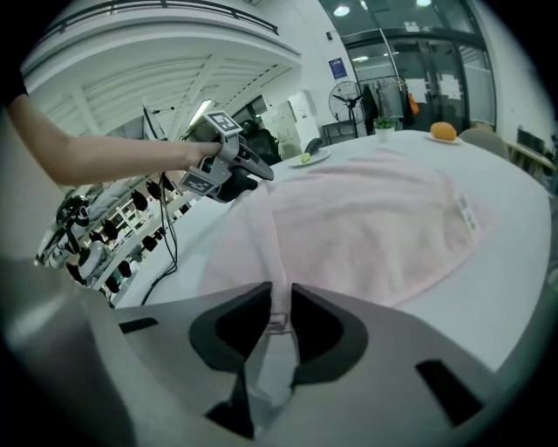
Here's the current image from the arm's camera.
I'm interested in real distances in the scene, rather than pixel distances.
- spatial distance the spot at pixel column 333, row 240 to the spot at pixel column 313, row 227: 2.9 cm
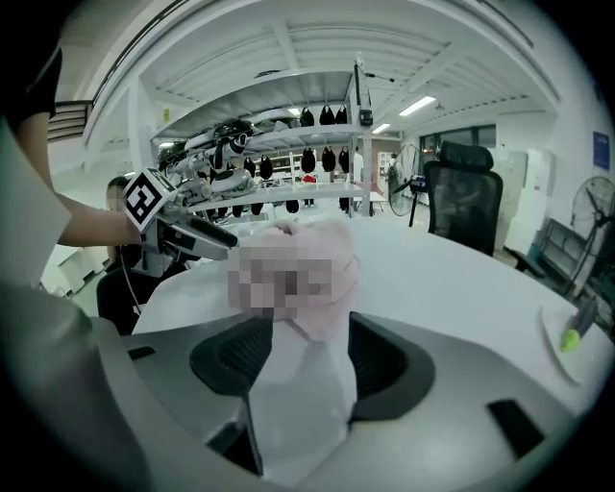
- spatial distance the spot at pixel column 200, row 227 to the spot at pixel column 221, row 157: 93.5 cm
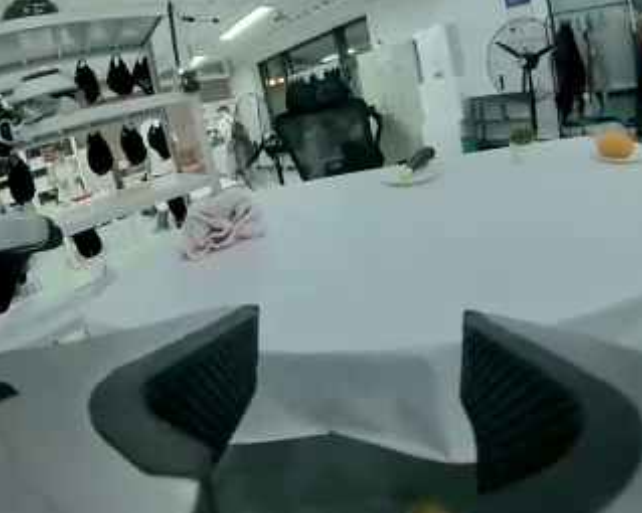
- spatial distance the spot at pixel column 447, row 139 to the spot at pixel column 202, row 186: 276.3 cm
